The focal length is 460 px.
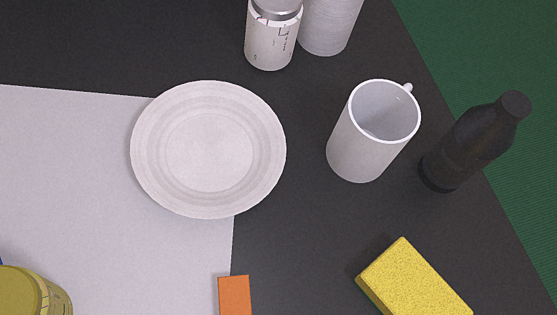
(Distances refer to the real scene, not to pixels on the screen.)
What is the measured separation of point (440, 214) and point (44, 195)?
0.451 metres

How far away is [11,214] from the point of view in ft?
1.613

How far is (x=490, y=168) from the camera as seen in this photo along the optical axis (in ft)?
4.822

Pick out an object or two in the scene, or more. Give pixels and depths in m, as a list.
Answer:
- bottle (473, 142): 0.464 m
- mug (379, 119): 0.556 m
- plate (207, 149): 0.547 m

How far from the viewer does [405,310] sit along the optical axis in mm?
469

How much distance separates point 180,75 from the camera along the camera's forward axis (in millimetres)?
591

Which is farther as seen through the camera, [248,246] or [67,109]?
[67,109]

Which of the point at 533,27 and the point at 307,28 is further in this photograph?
the point at 533,27

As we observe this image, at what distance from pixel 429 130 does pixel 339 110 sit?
12.1cm

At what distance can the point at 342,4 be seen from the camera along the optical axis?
1.780 ft

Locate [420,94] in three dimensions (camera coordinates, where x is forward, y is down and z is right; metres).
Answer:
(0.625, -0.085, 0.191)

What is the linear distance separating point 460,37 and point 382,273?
1442 mm

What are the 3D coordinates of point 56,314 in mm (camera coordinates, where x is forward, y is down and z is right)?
(405, 137, -194)

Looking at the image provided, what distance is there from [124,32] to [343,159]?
0.331 metres

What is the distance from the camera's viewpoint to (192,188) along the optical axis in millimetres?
525

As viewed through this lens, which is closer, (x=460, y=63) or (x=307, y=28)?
(x=307, y=28)

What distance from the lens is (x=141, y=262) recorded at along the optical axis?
19.19 inches

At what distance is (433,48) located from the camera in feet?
5.418
